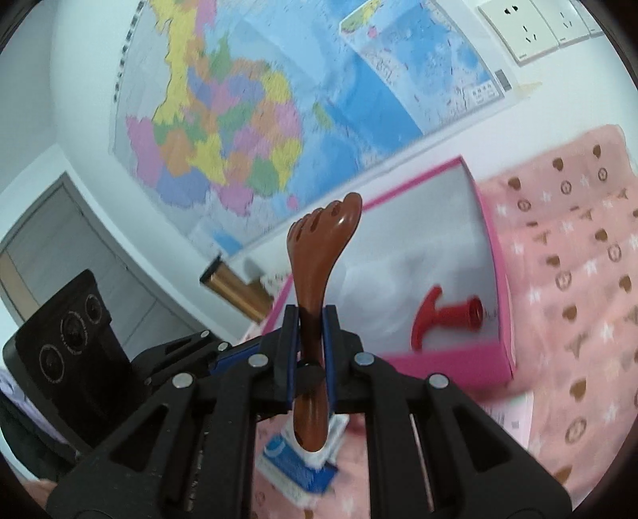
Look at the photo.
the camera and the pink box at (501, 279) more than 20 centimeters apart? (yes/no) Answer: no
depth of the brown back scratcher at (315, 303)
Give it in cm. No need to be exact. Answer: around 12 centimeters
So how far away from us is the spot at pixel (132, 371) in this picture in cm? No need to be exact. Answer: around 12 centimeters
I want to know how far the brown back scratcher at (315, 303) is from the spot at pixel (353, 283). Give it in cm. No need to be exact. Answer: around 33 centimeters
depth of the spot at pixel (122, 341)
Give it in cm. No need to be exact. Answer: around 107 centimeters
